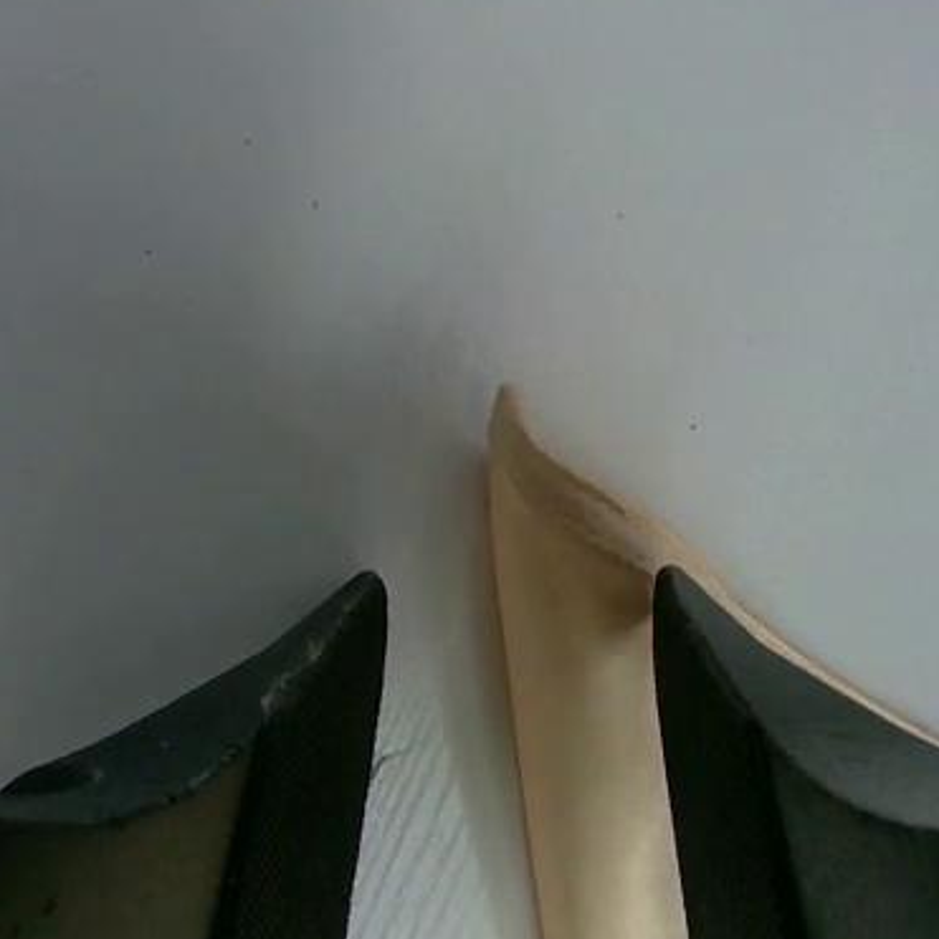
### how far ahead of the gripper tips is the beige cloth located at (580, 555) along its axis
1.2 cm.

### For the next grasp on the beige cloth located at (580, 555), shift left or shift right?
Right.

